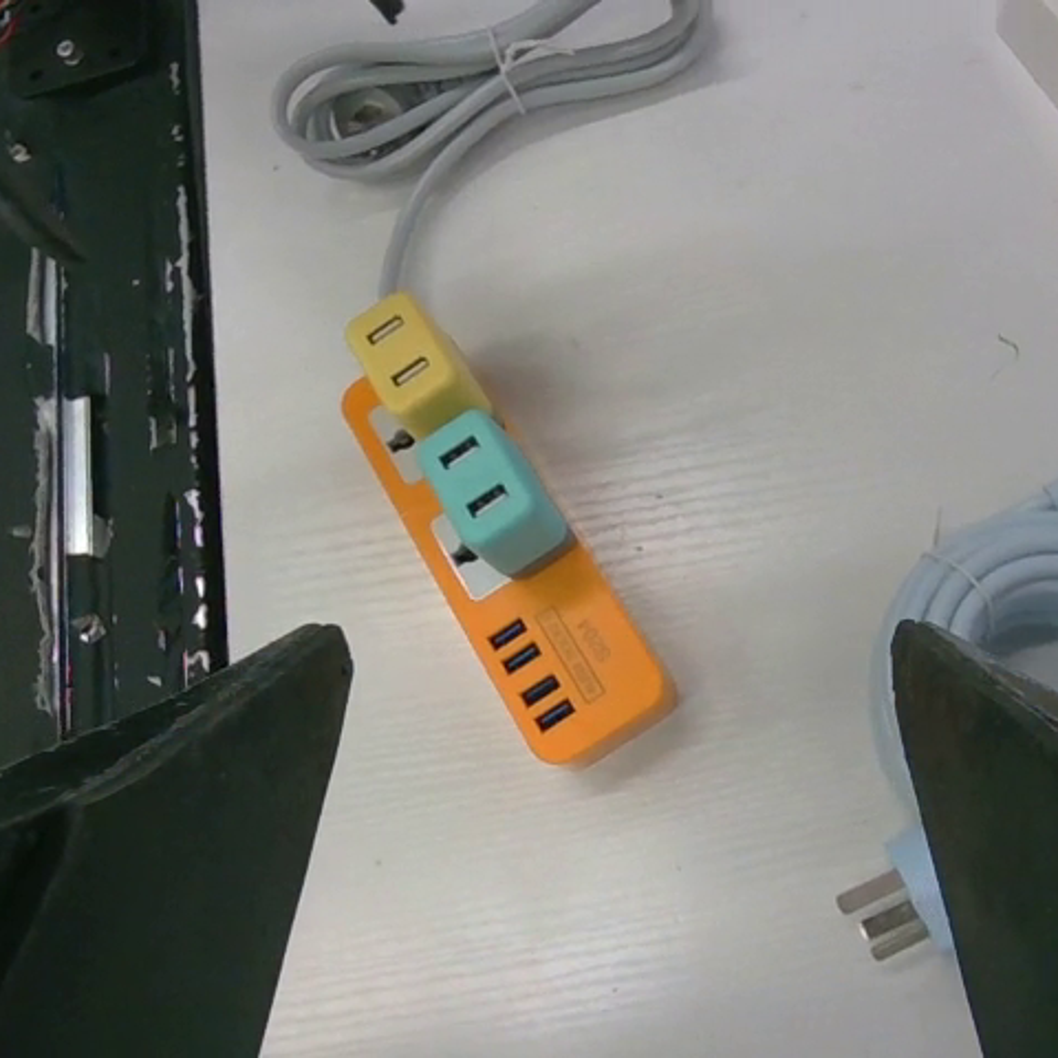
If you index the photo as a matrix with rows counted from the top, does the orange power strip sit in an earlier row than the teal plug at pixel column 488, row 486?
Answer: no
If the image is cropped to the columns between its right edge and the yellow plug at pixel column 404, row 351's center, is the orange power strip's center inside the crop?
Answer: yes
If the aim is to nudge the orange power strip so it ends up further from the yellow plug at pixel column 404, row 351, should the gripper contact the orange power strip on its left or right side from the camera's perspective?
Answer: left
